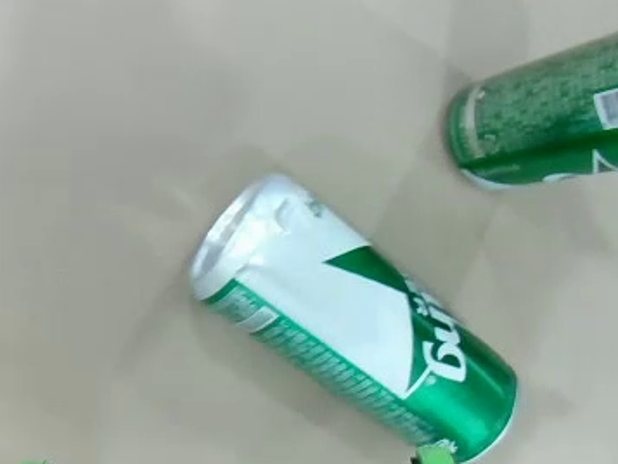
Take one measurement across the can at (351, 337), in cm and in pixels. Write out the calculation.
Physical size ≈ 4.7 cm
Opposite edges: (320, 379), (401, 271)
Apparent size = sqrt((401 - 320)^2 + (379 - 271)^2) = 135 px
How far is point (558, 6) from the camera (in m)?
0.30
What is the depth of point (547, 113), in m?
0.21
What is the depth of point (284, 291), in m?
0.20
